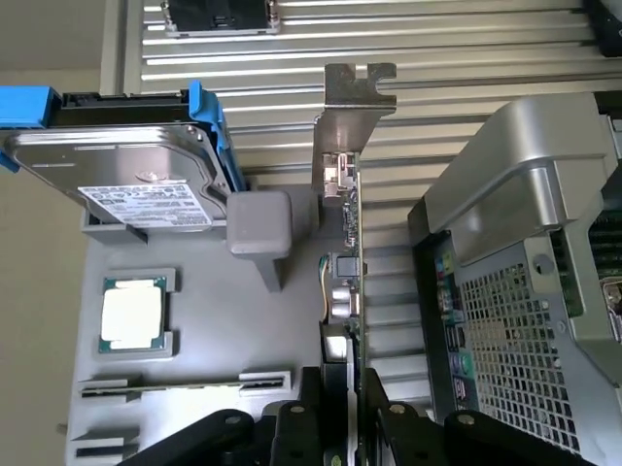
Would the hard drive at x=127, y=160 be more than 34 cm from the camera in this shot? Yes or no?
no
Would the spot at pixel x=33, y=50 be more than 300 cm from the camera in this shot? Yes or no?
no
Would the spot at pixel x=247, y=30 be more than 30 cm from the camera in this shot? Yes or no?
yes
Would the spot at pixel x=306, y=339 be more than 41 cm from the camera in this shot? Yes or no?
no
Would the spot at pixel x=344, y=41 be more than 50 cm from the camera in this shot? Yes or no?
no
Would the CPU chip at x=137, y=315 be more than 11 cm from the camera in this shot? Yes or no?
yes
